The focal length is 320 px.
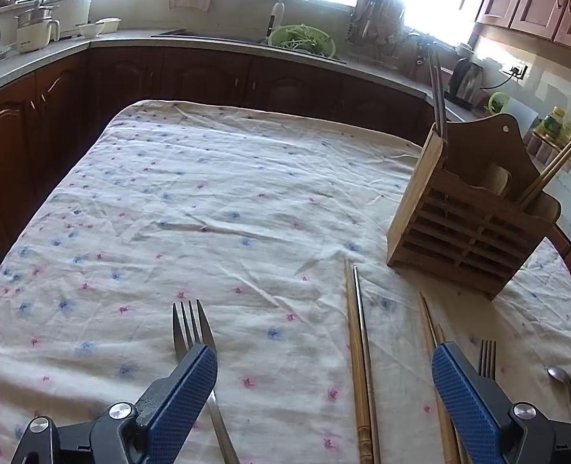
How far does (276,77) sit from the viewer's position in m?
1.147

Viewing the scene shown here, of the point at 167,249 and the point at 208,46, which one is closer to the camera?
the point at 167,249

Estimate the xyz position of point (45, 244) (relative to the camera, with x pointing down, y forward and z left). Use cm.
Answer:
(0.6, 24.2, 22.9)

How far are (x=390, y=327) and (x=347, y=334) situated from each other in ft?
0.141

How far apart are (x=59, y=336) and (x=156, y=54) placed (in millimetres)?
1218

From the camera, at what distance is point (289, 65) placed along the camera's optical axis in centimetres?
111.8

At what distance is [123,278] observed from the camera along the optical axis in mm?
236

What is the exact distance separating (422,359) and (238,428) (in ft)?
0.519

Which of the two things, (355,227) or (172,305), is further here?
(355,227)

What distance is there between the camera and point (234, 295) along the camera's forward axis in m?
0.248

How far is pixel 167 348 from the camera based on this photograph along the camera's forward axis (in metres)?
0.200

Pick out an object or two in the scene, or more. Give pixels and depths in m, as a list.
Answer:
- flowered cloth [192,210]: 0.318 m

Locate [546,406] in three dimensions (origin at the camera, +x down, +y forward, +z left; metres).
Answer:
(0.166, 0.198, -0.251)

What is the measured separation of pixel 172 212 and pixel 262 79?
3.337ft

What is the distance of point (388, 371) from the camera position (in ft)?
0.715

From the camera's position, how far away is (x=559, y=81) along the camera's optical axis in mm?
926

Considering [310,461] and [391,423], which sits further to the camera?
[391,423]

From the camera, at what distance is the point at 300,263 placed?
292 mm
